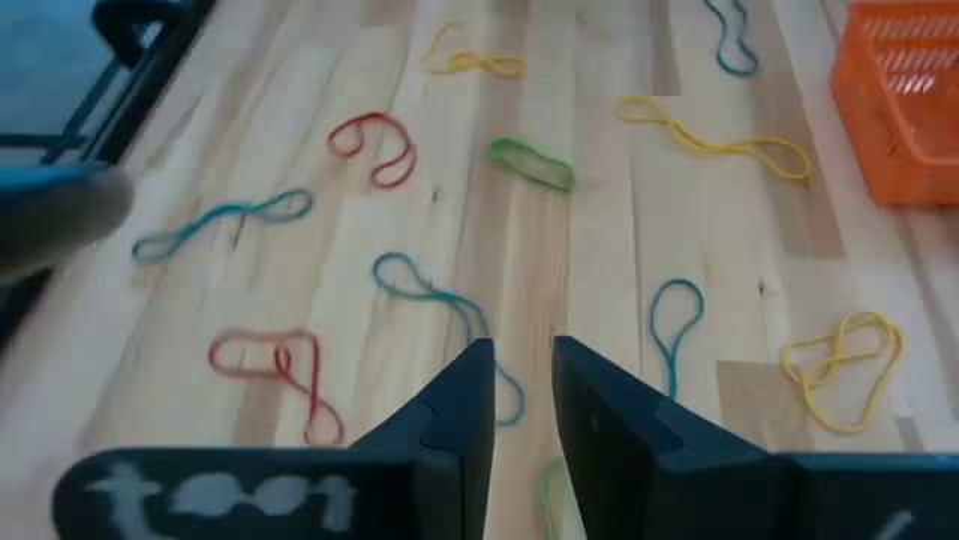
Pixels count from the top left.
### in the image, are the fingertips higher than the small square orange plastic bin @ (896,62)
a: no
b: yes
a

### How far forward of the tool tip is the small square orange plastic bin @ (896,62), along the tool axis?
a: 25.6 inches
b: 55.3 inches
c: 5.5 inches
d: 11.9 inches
d

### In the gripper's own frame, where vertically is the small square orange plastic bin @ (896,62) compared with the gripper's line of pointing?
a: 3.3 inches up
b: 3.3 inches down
a

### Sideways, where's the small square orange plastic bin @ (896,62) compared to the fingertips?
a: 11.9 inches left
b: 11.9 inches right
b

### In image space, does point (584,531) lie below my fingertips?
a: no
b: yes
b

